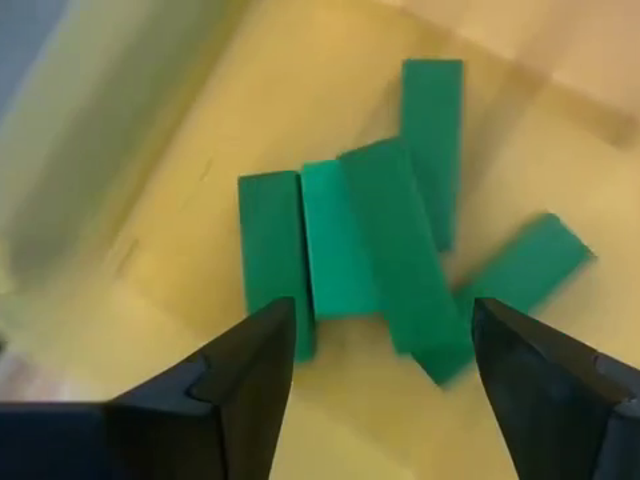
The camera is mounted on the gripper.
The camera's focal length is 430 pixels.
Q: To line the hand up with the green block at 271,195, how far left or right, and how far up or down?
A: 4.0 centimeters to the left, 1.6 centimeters up
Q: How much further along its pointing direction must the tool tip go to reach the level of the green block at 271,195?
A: 6.5 centimeters
